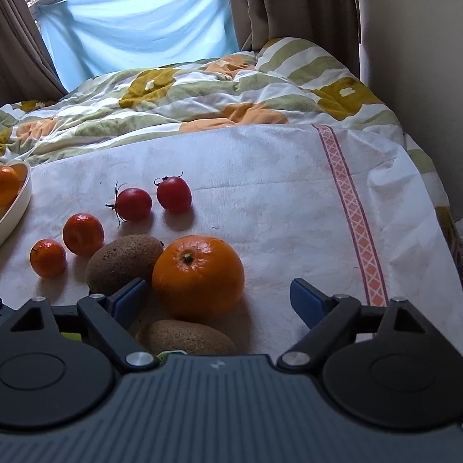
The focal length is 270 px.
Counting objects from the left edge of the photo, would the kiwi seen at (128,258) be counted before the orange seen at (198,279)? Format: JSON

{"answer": "yes"}

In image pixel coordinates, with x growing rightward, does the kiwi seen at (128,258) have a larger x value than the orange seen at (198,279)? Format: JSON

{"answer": "no"}

